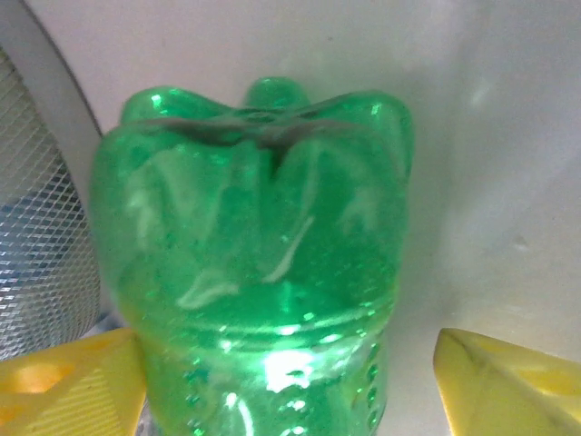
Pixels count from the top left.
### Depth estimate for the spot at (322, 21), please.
Estimated at 0.081m.

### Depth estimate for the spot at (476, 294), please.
Estimated at 0.090m.

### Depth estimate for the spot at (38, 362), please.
Estimated at 0.072m.

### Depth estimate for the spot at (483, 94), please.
Estimated at 0.071m.

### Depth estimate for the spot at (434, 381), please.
Estimated at 0.109m.

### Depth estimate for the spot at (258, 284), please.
Estimated at 0.060m.

